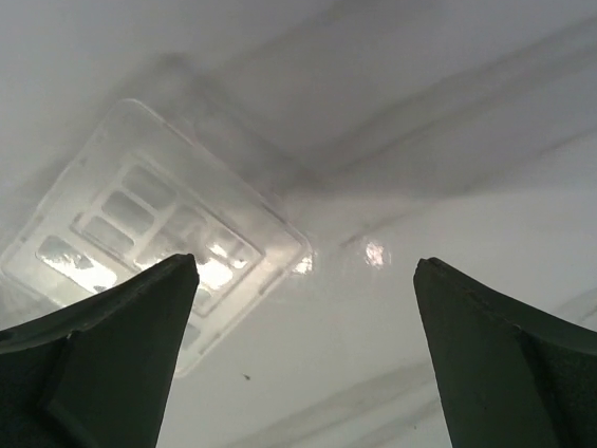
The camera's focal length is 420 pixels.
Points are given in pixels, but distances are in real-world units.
range the spot at pixel (468, 377) to the spot at pixel (227, 25) ... 5.3 inches
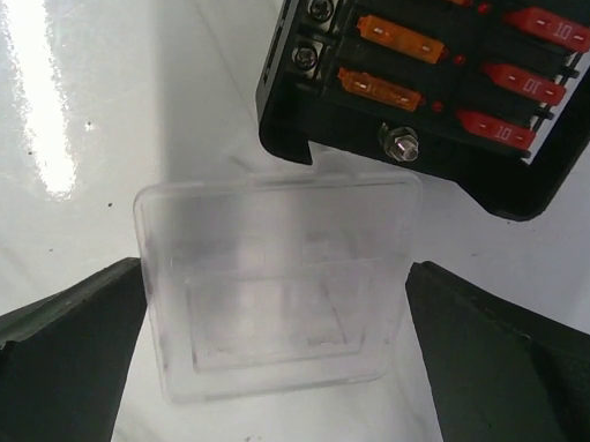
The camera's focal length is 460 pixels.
range the spot at pixel (546, 391) to the spot at pixel (457, 286) ... 1.7 inches
